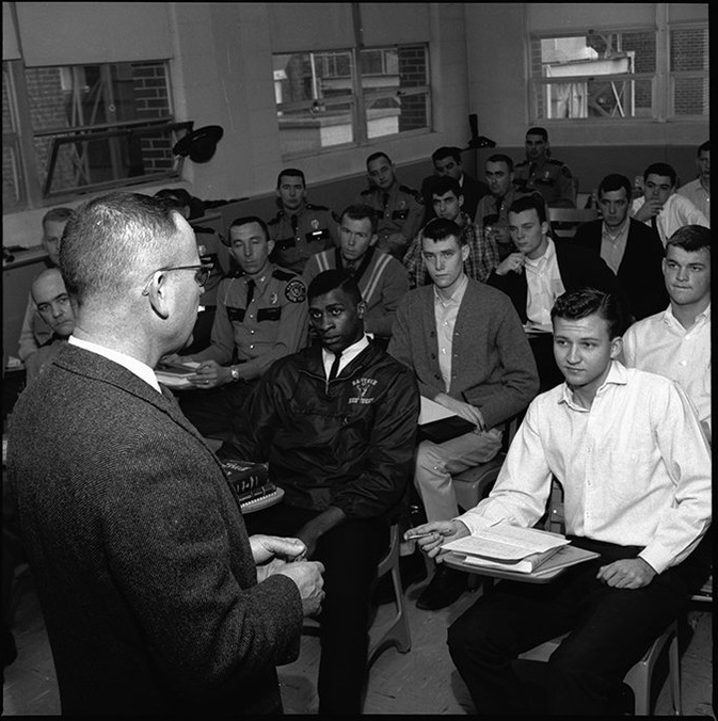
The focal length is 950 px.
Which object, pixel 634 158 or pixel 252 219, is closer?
pixel 252 219

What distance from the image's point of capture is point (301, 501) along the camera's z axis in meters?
3.39

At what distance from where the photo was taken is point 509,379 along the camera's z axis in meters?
3.99

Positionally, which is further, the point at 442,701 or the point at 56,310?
the point at 56,310

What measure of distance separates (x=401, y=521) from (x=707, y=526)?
1.35 metres

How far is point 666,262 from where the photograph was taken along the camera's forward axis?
358 centimetres

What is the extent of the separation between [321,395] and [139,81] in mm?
5203

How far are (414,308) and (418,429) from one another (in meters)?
0.79

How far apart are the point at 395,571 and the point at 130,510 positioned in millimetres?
1978

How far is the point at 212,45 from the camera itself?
8.28m

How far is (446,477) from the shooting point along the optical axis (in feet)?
12.3

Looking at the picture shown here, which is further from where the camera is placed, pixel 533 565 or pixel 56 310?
pixel 56 310

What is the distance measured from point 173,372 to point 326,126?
5.98m

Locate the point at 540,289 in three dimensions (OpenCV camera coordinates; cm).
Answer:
(95, -37, 498)

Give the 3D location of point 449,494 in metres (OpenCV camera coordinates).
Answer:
(0.36, 0.53, 3.75)

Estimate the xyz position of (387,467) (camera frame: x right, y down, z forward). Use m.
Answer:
(0.10, 0.37, 3.28)

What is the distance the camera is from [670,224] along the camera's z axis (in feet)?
20.5

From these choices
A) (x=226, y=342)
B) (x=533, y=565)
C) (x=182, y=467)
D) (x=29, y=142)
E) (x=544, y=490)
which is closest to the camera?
(x=182, y=467)

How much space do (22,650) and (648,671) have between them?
231cm

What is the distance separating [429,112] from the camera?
37.3 feet

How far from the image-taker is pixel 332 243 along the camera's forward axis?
7300mm

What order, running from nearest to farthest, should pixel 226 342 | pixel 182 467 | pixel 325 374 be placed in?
pixel 182 467, pixel 325 374, pixel 226 342

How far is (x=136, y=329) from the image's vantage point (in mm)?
1585
